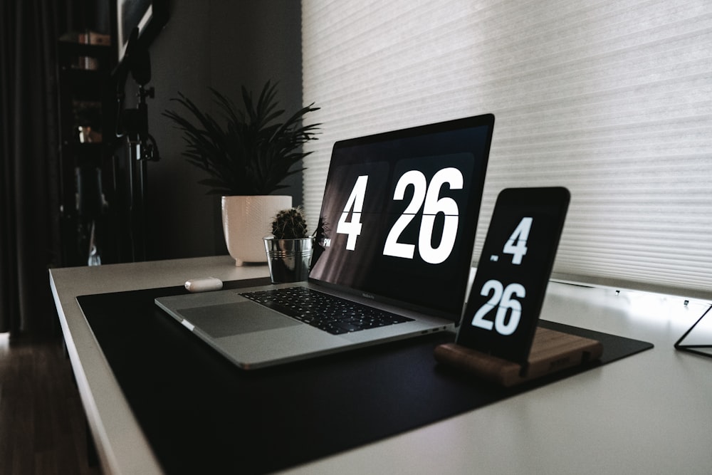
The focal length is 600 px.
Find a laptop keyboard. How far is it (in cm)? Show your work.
Position in the image: (324, 310)
Opposite edges: (240, 294), (411, 320)
Apparent size = √((411 − 240)² + (320 − 294)²) = 173 px
Real size ≈ 19.4 cm
Depth = focal length × real size ÷ apparent size = 600 × 19.4 ÷ 173 = 67.3 cm
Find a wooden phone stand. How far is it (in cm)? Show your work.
Position in the image: (539, 361)
Opposite edges: (435, 358), (601, 350)
Apparent size = √((601 − 435)² + (358 − 350)²) = 166 px
Real size ≈ 14.3 cm
Depth = focal length × real size ÷ apparent size = 600 × 14.3 ÷ 166 = 51.7 cm
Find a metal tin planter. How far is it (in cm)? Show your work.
Position in the image: (288, 258)
Opposite edges: (268, 265), (312, 249)
Apparent size = √((312 − 268)² + (265 − 249)²) = 47 px
Real size ≈ 7.3 cm
Depth = focal length × real size ÷ apparent size = 600 × 7.3 ÷ 47 = 93.2 cm
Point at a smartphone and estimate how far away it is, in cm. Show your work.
Position in the image: (514, 272)
Opposite edges: (488, 353), (540, 188)
Apparent size = √((540 − 488)² + (353 − 188)²) = 173 px
Real size ≈ 14.8 cm
Depth = focal length × real size ÷ apparent size = 600 × 14.8 ÷ 173 = 51.3 cm
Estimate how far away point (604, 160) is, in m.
0.896
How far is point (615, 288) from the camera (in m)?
0.900
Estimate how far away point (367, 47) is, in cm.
145.3
